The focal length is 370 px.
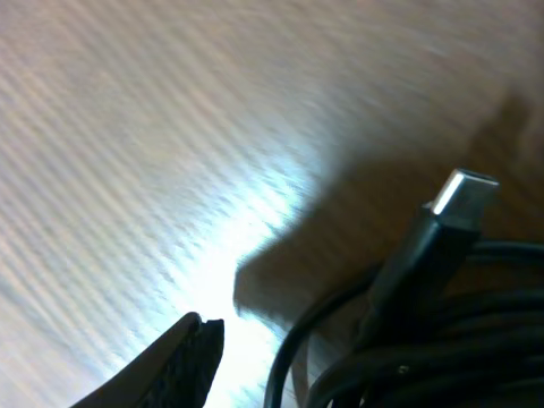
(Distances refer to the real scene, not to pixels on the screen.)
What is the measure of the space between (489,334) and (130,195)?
0.330 feet

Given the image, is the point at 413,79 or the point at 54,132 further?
the point at 54,132

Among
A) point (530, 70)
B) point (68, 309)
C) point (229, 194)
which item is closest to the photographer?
point (530, 70)

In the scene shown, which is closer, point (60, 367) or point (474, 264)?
point (474, 264)

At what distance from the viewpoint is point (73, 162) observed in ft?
0.385

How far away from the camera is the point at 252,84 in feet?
0.304

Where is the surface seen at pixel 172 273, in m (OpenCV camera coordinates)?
(-0.030, 0.021, 0.113)

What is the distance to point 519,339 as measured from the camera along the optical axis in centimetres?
7.4

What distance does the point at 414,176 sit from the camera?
0.274ft

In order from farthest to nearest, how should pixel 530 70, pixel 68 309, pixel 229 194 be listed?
pixel 68 309 → pixel 229 194 → pixel 530 70

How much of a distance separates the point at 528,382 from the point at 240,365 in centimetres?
7.4

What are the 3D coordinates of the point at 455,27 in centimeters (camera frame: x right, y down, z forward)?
(3.8, -3.7, 7.5)

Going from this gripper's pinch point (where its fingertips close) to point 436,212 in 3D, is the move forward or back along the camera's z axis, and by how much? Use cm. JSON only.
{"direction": "back", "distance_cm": 3.2}

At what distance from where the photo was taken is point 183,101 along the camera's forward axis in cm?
10.0

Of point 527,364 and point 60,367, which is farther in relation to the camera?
point 60,367

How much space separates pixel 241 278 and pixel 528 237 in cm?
7.2

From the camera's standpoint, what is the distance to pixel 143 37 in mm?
100

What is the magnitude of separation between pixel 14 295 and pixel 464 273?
0.154m

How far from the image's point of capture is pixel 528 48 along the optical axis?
71mm

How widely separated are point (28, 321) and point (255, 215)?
105 mm

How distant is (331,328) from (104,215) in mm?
77

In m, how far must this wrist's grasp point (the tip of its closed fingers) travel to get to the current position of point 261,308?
0.012

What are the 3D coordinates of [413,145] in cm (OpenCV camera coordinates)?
(3.2, -1.3, 8.3)

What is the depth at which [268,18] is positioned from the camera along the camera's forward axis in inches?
3.46

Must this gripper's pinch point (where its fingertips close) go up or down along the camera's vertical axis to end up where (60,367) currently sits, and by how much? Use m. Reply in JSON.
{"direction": "down", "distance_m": 0.028}

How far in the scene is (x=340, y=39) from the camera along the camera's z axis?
8.3 centimetres

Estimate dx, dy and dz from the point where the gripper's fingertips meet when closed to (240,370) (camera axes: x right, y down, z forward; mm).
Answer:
(-12, 17, 17)
